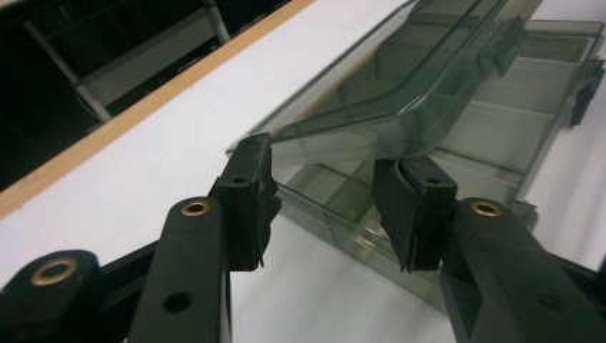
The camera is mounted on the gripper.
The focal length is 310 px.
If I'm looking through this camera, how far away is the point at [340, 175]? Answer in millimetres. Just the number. 209
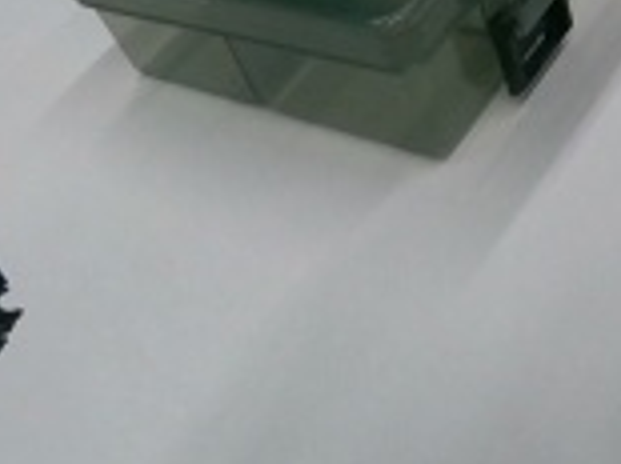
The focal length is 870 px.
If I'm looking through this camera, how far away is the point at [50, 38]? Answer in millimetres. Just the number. 335
